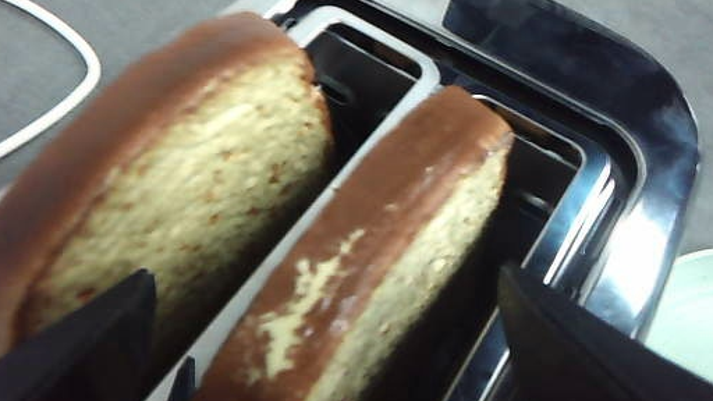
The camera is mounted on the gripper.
(1) How far does the arm still need to advance before the fingertips are even with the plate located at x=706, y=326 in centimetres?
Solution: 17.8 centimeters
(2) How far does the bread located at x=379, y=252 sit from the gripper fingertips in centimetres?
Solution: 1.3 centimeters
(3) vertical gripper-frame offset to the plate in centimetres?
Solution: 14.7 centimeters down
